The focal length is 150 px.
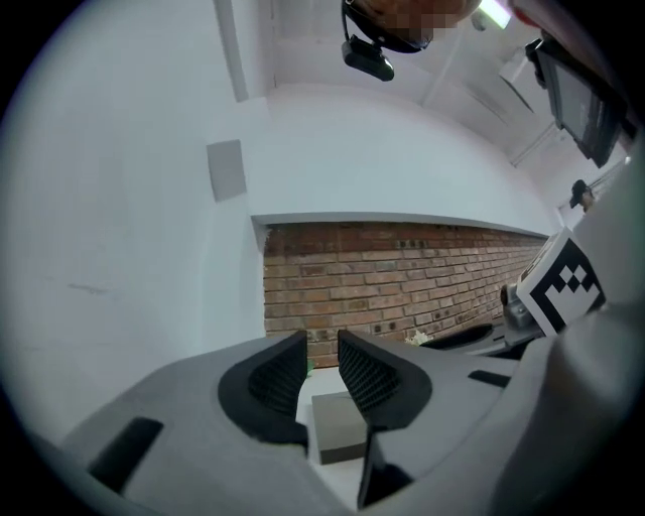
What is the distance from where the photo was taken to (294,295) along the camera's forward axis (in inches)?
25.87

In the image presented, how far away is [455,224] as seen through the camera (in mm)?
743

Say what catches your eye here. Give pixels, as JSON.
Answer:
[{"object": "box", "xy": [338, 424]}]

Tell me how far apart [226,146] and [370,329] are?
0.971 metres

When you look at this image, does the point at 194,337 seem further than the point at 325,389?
No

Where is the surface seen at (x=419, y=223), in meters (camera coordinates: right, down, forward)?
(0.573, -0.199, 0.795)

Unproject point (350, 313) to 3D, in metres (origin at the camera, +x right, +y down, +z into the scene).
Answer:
(0.125, 0.258, 0.654)

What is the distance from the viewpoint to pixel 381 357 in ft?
0.221

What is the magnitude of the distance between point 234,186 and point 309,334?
0.694m

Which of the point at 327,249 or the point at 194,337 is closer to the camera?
the point at 194,337

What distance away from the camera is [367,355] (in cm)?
7.4

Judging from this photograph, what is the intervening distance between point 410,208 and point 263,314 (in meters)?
0.835

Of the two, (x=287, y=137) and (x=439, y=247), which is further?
(x=439, y=247)

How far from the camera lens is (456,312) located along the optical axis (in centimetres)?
68.6

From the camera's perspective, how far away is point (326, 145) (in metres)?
0.691

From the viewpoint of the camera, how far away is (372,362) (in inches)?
2.75

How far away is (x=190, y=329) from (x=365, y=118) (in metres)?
1.430

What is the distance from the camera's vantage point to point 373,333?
636 millimetres
